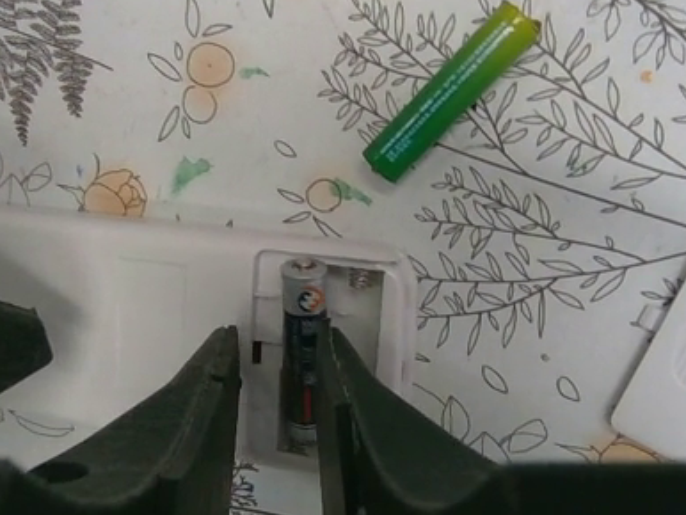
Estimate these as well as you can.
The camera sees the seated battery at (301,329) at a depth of 15.1 cm.
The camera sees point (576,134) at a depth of 14.9 cm.
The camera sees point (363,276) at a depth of 15.2 cm.
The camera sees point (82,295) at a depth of 16.5 cm.
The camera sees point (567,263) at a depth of 15.3 cm.
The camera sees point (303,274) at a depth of 14.9 cm.
